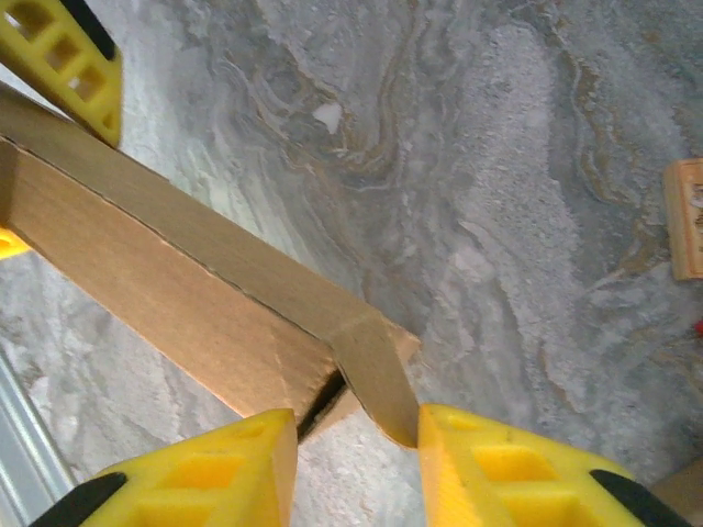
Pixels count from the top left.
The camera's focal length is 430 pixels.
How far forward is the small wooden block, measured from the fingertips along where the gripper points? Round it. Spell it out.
Thirteen centimetres

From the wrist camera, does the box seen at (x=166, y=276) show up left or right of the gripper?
Left

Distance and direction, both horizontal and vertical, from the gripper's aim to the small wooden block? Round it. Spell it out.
Right: sixteen centimetres and up: zero centimetres

